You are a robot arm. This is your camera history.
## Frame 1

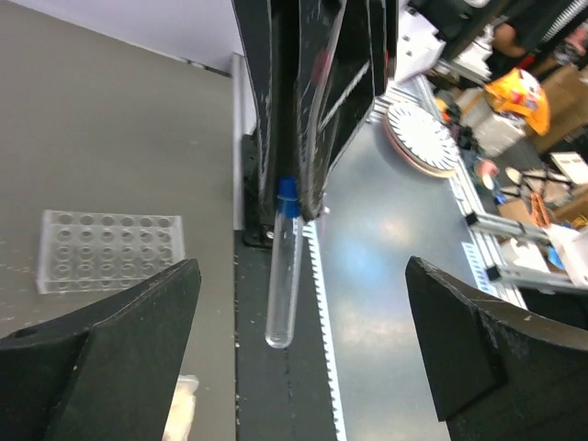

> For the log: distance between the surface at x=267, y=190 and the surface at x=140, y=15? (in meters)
That's roughly 0.605 metres.
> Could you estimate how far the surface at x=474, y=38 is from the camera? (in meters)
Estimated at 0.447 metres.
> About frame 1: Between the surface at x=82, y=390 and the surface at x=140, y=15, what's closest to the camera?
Looks like the surface at x=82, y=390.
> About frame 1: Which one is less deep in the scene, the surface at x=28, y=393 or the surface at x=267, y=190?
The closer one is the surface at x=28, y=393.
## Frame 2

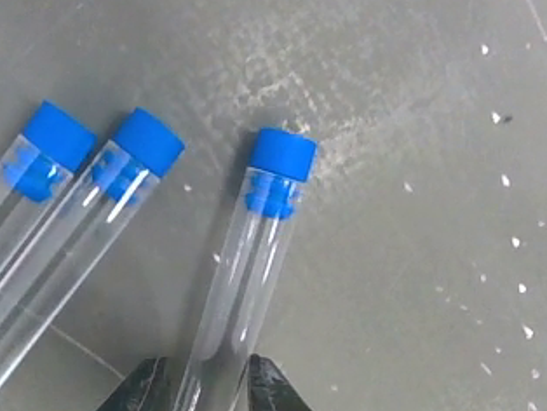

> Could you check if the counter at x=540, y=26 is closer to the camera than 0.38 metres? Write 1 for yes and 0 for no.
1
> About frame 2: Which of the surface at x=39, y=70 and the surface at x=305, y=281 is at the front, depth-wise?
Looks like the surface at x=39, y=70.
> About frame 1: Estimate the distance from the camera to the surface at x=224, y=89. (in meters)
It's roughly 0.626 metres from the lens.
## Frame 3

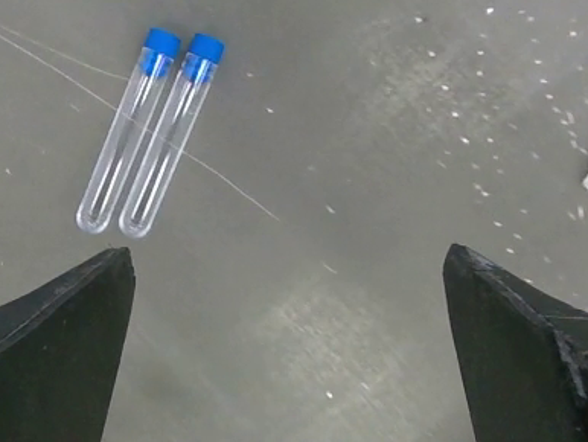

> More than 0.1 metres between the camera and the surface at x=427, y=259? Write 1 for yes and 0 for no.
1
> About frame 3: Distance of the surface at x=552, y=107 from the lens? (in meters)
0.254 metres or so.
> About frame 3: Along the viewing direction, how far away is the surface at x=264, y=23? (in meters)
Approximately 0.239 metres.
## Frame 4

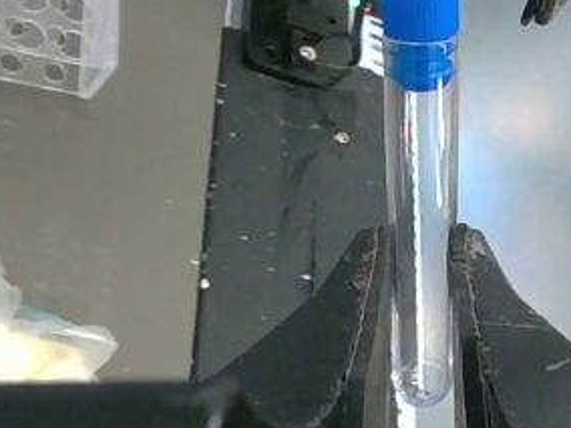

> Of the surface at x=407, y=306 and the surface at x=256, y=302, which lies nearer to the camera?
Closer: the surface at x=407, y=306
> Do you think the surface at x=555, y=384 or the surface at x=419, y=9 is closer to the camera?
The nearer one is the surface at x=555, y=384.
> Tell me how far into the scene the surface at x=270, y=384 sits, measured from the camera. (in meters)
Looks like 0.080 metres.
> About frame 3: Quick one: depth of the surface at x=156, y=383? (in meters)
Looks like 0.250 metres.
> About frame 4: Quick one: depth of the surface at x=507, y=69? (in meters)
The depth is 0.584 metres.
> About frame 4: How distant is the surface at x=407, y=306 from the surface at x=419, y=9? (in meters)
Around 0.055 metres.
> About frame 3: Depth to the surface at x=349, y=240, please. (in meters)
Somewhere near 0.251 metres.
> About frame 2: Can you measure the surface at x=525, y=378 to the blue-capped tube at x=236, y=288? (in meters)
Around 0.082 metres.
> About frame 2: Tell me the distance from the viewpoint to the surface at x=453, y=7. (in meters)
Around 0.160 metres.
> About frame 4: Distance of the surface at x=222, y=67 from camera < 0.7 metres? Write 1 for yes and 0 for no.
1
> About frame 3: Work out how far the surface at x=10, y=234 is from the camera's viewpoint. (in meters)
Roughly 0.238 metres.
